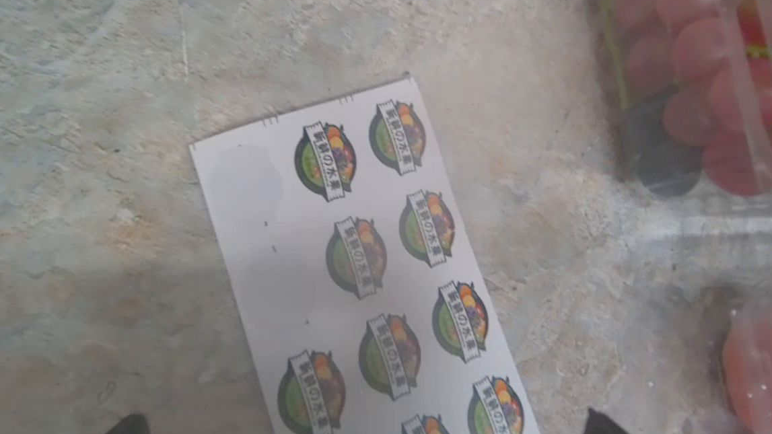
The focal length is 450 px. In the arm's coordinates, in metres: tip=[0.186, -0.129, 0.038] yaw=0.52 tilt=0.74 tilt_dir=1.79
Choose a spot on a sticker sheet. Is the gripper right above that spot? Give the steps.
Sticker sheet: pixel (403, 422)
Spot straight below the gripper: (338, 392)
Error right in the picture: about 0.019 m
Error up in the picture: about -0.009 m
Picture right, in the arm's axes = (cos(yaw), sin(yaw)) = (cos(0.52), sin(0.52)) = (0.868, 0.497)
Picture up, in the arm's axes = (-sin(yaw), cos(yaw)) = (-0.497, 0.868)
Move = error right * picture right + error up * picture up = 0.019 * (0.868, 0.497) + (-0.009) * (-0.497, 0.868) = (0.021, 0.002) m
Goal = tip + move = (0.186, -0.129) + (0.021, 0.002) = (0.207, -0.127) m
Distance to move = sqrt(0.021^2 + 0.002^2) = 0.021 m
Lined up (within 0.02 m)? 0.021 >= 0.02, so no
